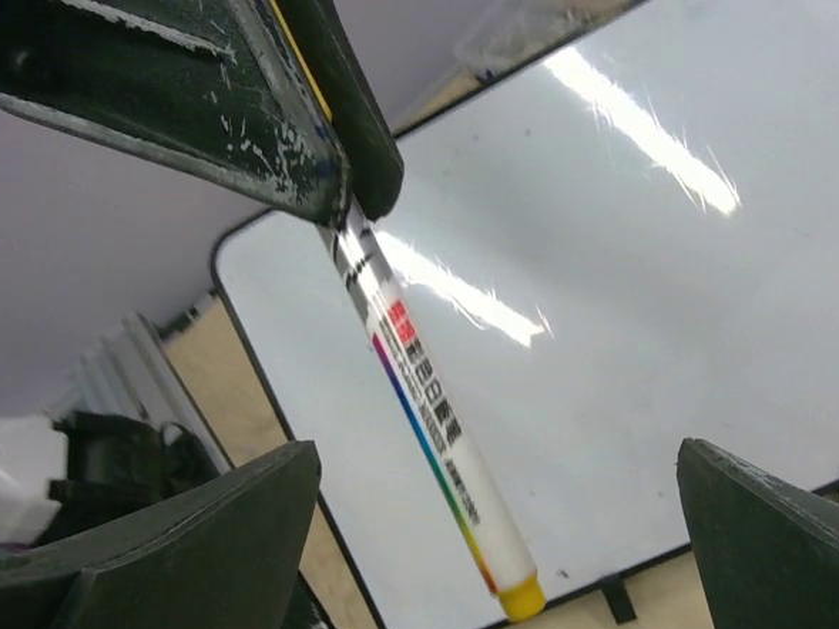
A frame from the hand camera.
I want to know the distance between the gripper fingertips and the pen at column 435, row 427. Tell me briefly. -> The pen at column 435, row 427 is located 3.1 centimeters from the end effector's fingertips.
